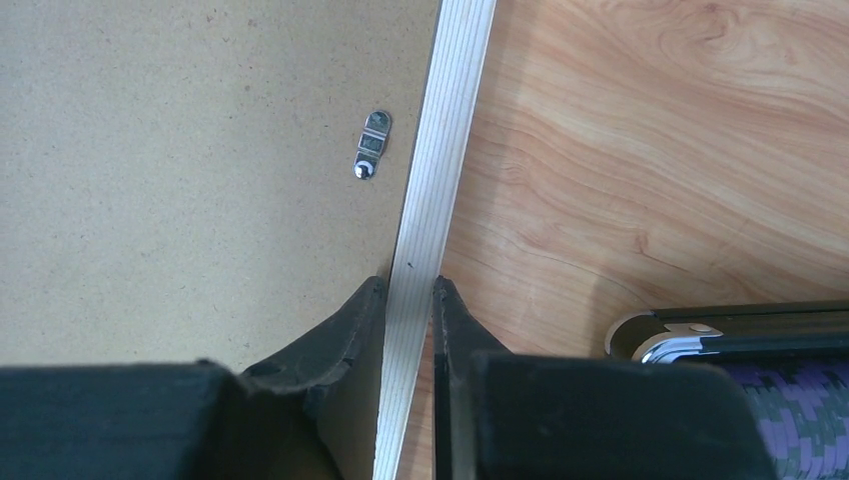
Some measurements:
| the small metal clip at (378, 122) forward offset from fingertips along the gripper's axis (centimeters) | 3.6 |
